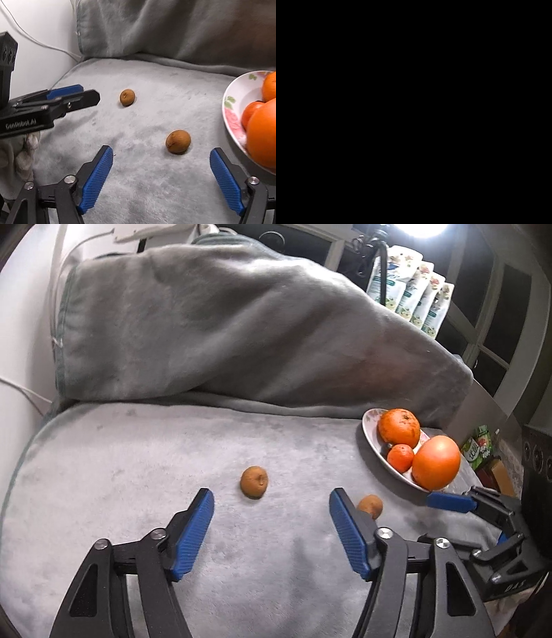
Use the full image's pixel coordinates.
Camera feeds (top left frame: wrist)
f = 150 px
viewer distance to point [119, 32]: 0.33 metres
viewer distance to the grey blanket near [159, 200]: 0.14 metres
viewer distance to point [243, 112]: 0.15 metres
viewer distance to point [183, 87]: 0.25 metres
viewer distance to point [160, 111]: 0.23 metres
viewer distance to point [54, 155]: 0.23 metres
